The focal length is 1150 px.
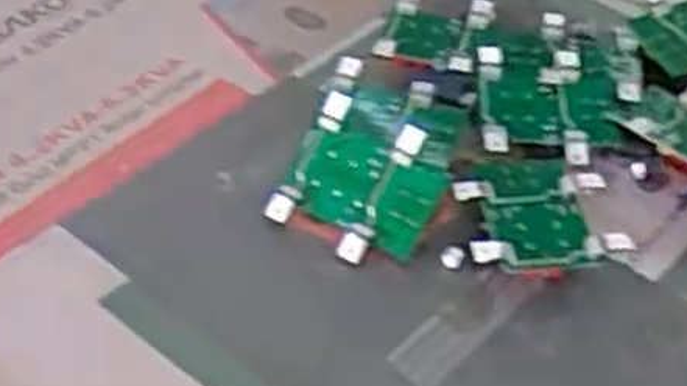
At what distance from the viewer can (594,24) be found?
41.48 inches

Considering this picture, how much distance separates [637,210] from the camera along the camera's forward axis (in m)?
0.888

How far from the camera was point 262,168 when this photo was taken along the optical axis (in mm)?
891

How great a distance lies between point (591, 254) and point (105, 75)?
1.426 ft

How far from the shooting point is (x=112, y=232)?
2.792 ft

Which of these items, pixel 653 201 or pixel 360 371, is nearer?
pixel 360 371

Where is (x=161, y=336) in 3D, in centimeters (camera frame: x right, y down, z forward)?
(-12.5, 9.9, 78.8)

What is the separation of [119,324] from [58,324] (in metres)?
0.041

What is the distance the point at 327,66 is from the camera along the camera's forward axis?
97.9cm

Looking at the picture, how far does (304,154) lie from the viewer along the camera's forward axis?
2.861 ft

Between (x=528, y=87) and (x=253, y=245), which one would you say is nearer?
(x=253, y=245)

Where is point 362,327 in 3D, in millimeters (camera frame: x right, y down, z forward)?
(13, 93, 793)

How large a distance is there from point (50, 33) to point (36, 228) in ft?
0.792

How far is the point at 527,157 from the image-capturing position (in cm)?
89.8

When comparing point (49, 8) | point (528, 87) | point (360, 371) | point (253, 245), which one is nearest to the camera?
point (360, 371)

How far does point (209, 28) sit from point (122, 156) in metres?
0.186

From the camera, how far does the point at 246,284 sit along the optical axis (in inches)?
32.46

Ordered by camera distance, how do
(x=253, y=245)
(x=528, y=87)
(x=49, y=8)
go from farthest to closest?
(x=49, y=8)
(x=528, y=87)
(x=253, y=245)

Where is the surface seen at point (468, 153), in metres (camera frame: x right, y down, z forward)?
(0.097, -0.031, 0.898)

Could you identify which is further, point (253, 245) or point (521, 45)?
point (521, 45)

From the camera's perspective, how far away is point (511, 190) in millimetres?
866

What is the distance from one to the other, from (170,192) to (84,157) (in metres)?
0.076

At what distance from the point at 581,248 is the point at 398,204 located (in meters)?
0.136
